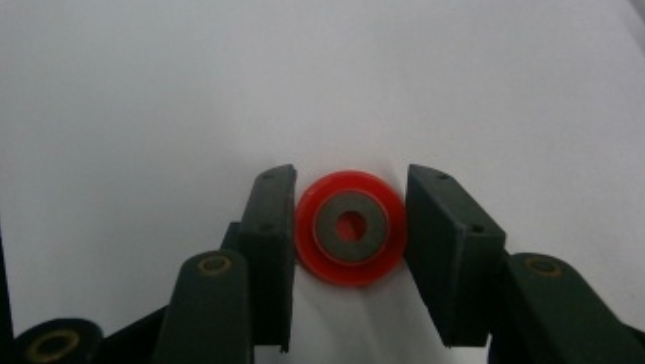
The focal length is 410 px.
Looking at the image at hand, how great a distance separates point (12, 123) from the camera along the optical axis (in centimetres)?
12.0

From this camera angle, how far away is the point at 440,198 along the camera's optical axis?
7.9 cm

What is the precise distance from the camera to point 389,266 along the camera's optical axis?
0.096 m

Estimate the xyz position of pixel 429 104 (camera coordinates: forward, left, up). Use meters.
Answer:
(0.122, -0.031, 0.023)

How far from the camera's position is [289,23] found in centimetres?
12.9

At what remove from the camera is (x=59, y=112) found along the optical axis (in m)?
0.121

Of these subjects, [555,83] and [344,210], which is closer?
[344,210]

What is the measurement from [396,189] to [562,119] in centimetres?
5.4

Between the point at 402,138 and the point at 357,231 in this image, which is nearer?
the point at 357,231

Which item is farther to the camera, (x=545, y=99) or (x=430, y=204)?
(x=545, y=99)

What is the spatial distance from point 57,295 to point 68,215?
2.1cm

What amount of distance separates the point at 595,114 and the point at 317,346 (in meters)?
0.103

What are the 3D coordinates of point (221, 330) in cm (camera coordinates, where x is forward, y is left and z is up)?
(5.3, 1.3, -1.9)

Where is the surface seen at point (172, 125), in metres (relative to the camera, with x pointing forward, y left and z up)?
(0.119, 0.044, 0.017)

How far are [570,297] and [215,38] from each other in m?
0.115

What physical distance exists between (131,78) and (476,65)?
0.105 metres

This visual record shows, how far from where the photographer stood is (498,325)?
0.070 meters

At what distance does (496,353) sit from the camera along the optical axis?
0.229 ft

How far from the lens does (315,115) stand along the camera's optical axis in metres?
0.121

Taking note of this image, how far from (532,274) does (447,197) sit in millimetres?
20

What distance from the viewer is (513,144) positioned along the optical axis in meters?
0.119
